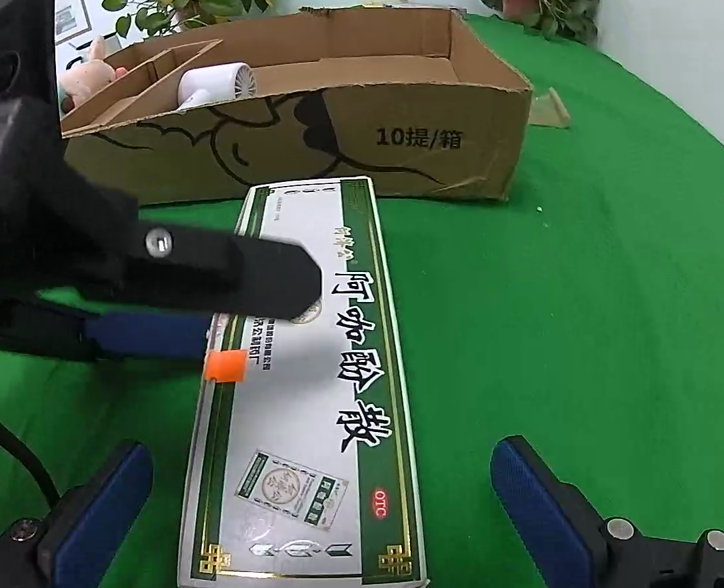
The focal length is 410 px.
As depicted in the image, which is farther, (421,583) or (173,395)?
(173,395)

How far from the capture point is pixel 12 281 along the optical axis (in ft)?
0.20

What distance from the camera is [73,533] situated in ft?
0.18

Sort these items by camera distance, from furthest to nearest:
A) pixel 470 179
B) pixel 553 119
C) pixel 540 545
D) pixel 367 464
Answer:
pixel 553 119 → pixel 470 179 → pixel 367 464 → pixel 540 545

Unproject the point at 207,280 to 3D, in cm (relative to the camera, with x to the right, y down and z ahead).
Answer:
(-3.5, -0.3, 8.8)

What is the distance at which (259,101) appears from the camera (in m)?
0.20

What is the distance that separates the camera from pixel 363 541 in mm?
92

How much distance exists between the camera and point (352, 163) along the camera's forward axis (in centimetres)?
23.4

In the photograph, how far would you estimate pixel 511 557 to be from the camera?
0.11 m

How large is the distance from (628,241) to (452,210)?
120mm

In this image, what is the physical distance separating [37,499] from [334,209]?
0.19 metres

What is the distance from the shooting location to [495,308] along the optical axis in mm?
187

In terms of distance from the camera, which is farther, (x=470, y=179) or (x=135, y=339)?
(x=470, y=179)

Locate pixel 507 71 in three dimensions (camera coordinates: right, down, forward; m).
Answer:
(0.097, -0.145, 0.227)

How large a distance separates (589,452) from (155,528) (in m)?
0.17

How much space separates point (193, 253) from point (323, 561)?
0.268 ft

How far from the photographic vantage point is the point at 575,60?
61.0 cm
